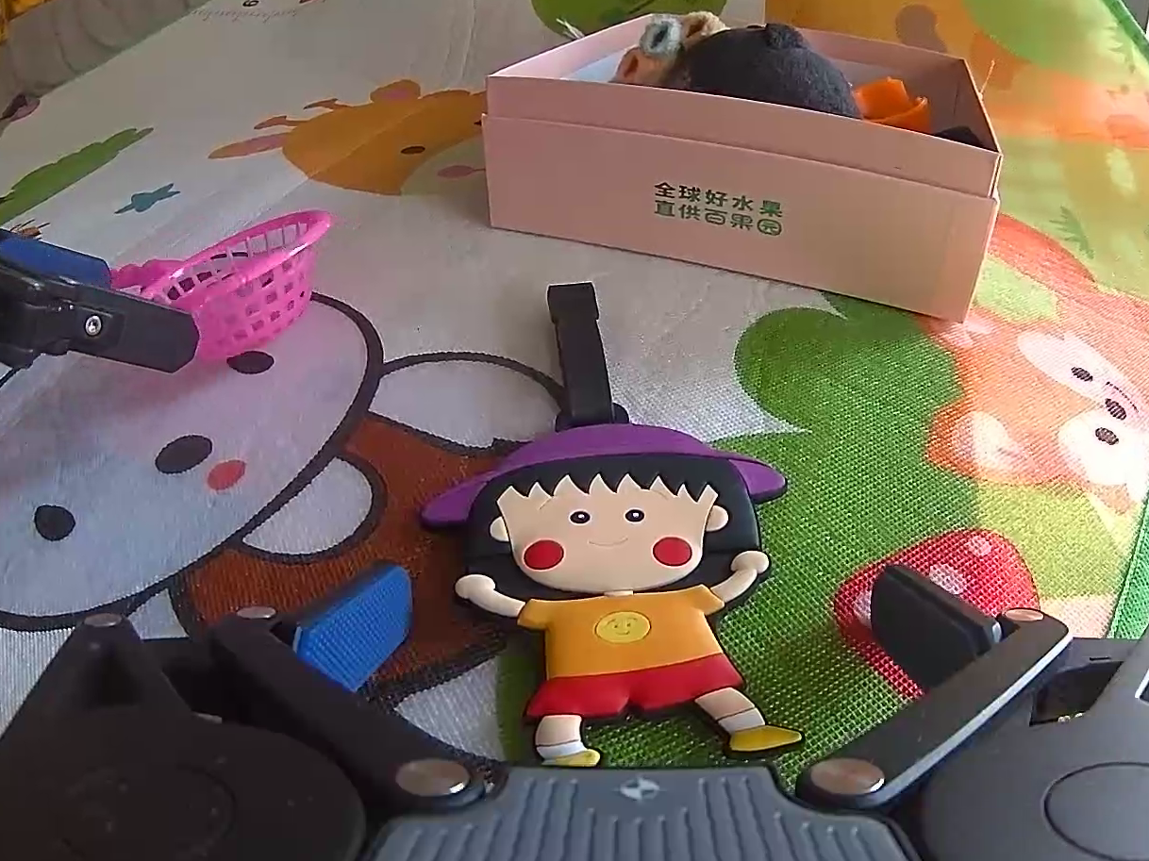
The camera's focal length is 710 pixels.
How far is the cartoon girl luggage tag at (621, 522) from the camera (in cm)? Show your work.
True size ≈ 6.9 cm
Edge pixels: (464, 533), (755, 513)
Apparent size = √((755 - 464)² + (533 - 513)²) = 292 px
Distance from the camera = focal length × true size / apparent size = 710 × 6.9 / 292 = 16.8 cm
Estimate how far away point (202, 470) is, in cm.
18.0
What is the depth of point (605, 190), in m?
0.266
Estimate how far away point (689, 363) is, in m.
0.225
